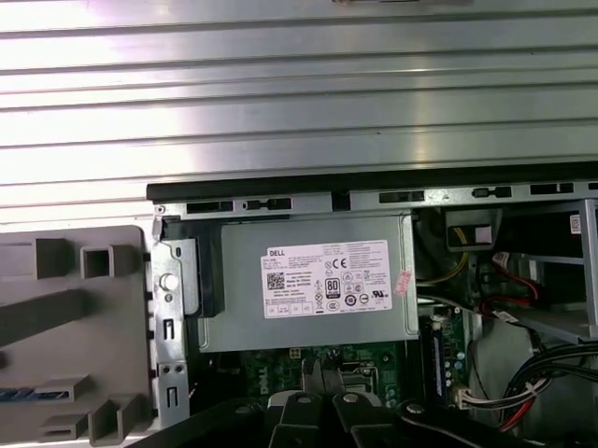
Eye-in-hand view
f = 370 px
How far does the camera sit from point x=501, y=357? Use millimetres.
383
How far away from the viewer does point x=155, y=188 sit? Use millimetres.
210
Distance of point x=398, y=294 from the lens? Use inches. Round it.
9
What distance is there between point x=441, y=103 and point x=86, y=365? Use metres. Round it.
0.45
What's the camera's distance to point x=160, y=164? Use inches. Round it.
15
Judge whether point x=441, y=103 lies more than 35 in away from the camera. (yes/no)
no
